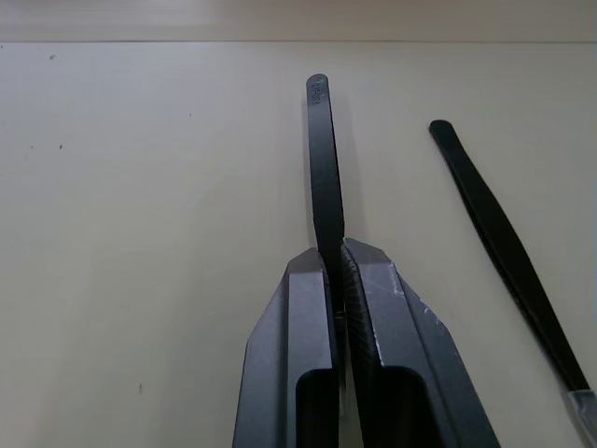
(1) Distance from camera to the surface at column 269, row 333: does it exceed 3 centimeters?
Solution: yes
(2) Tell me how far it is between the surface at column 542, row 301 and the surface at column 269, row 333. Use centimeters.
Solution: about 7.4 centimeters
(3) Where along the depth axis is the surface at column 140, row 290, counting from the camera (centimeters)?
Solution: about 9.9 centimeters
(4) Estimate the distance from the camera to the surface at column 86, row 282. Use centimeters.
Solution: about 10.0 centimeters
(5) Give me the depth of the surface at column 347, row 253. Use centimeters.
Solution: about 9.1 centimeters
(6) How far off is the surface at column 542, row 301 from whoever took this picture (centimeters)?
Solution: about 9.3 centimeters
(7) How far is it from the surface at column 140, row 290 over to the surface at column 347, row 253 (centimeters)?
Solution: about 5.6 centimeters
